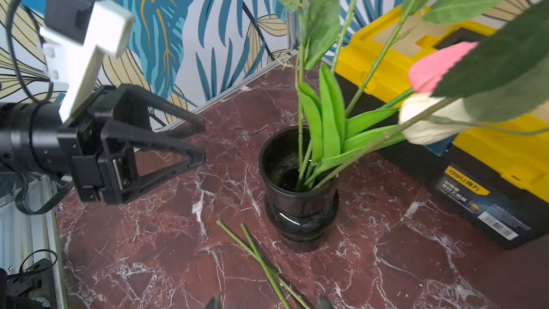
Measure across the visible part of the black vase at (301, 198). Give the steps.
True size ≈ 14.7 cm
Endpoints: (266, 142), (325, 235)
Size in the image = √((325 - 266)² + (235 - 142)²) = 110 px
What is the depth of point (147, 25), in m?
0.514
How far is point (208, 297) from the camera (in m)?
0.381
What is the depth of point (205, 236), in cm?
43.8
